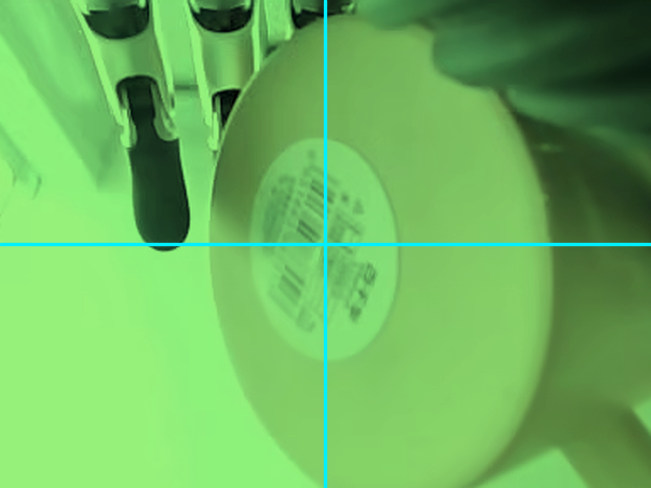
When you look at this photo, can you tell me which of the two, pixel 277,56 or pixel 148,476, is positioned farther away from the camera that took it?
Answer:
pixel 148,476
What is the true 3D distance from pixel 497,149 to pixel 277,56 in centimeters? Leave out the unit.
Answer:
5.4
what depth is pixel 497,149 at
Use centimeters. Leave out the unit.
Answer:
7.1
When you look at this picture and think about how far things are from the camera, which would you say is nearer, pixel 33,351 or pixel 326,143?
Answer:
pixel 326,143
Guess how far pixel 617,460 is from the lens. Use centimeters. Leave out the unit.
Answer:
9.7
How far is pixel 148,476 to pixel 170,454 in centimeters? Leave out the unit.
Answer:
6.5
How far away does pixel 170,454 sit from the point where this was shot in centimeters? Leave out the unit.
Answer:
117.3
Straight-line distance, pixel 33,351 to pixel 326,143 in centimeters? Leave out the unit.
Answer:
159.1
